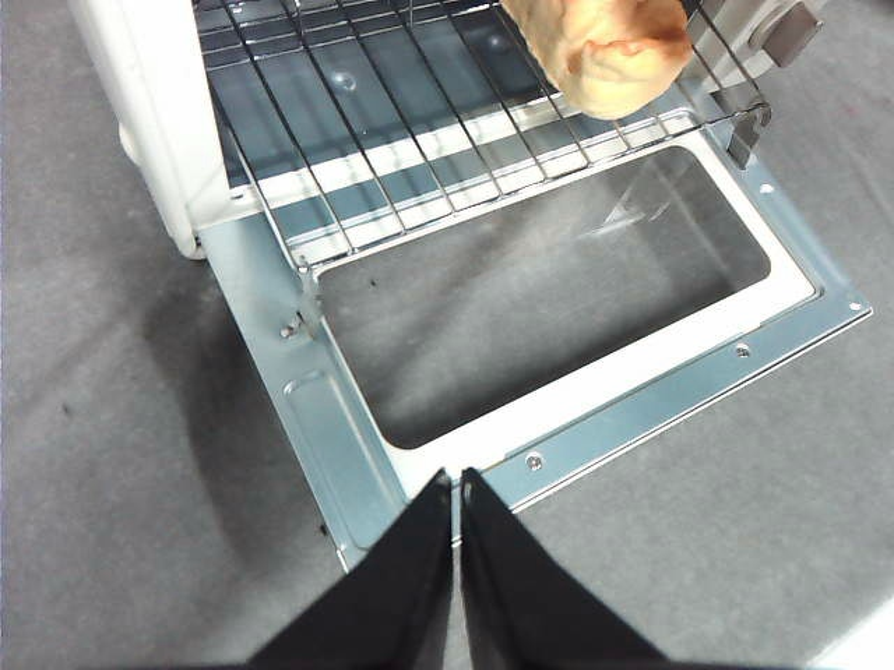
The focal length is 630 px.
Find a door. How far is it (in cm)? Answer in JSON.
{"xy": [334, 447], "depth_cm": 24.5}
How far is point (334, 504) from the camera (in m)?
0.237
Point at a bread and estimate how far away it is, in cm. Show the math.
Pixel: (602, 50)
Opposite edges: (538, 60), (689, 60)
Size in the image = 689 - 538 = 151 px
Actual size ≈ 6.5 cm
Depth = focal length × actual size / size in the image = 630 × 6.5 / 151 = 27.1 cm
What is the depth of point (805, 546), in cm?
31.7
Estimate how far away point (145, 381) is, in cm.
28.4
